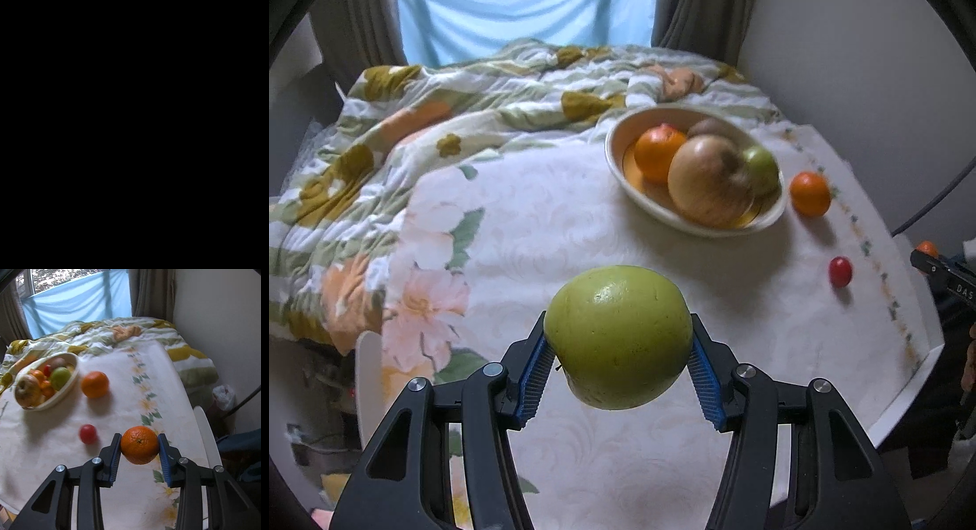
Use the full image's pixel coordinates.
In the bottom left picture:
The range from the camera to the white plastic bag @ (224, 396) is 21 inches.
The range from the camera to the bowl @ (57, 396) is 9 inches.
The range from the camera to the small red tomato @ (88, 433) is 7 inches.
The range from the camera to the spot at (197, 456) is 6 inches.
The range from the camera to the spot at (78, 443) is 8 inches.
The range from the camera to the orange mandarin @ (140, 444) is 4 inches.
